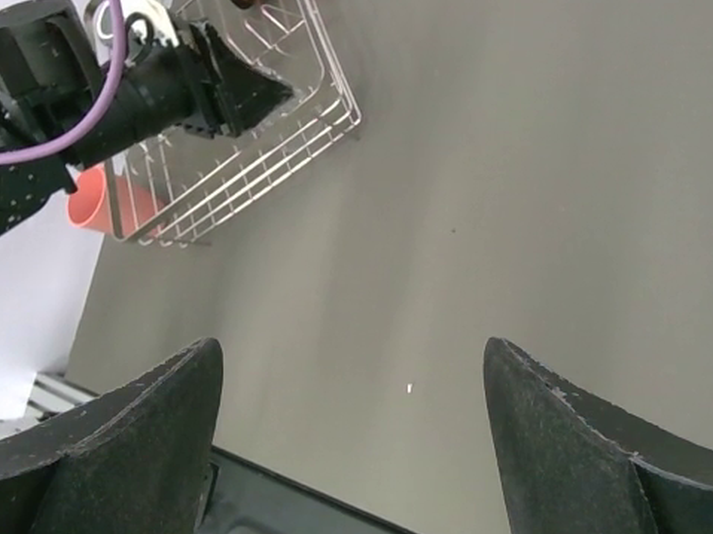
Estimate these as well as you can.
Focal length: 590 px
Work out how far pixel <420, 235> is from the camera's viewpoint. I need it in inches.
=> Approximately 22.0 inches
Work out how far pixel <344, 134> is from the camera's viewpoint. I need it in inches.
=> Approximately 25.1 inches
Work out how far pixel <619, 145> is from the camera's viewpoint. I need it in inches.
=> Approximately 18.7 inches
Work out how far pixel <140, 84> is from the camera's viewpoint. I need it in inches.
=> Approximately 18.1 inches
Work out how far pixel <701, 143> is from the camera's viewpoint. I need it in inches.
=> Approximately 17.4 inches
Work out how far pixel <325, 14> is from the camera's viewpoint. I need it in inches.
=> Approximately 27.5 inches
